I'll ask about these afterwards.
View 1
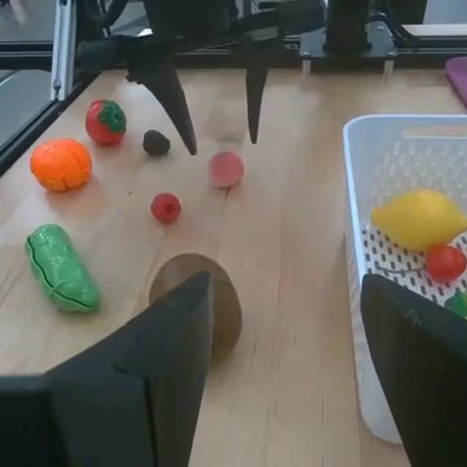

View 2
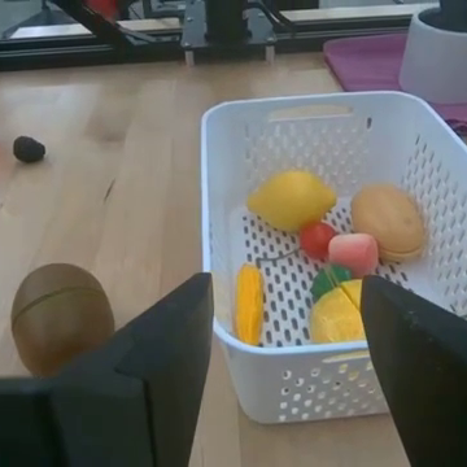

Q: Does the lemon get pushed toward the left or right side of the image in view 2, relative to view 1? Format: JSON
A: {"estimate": "left"}
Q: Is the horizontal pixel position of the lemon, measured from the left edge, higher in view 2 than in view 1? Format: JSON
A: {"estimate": "no"}
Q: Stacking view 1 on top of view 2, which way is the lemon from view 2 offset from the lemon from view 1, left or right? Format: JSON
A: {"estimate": "left"}
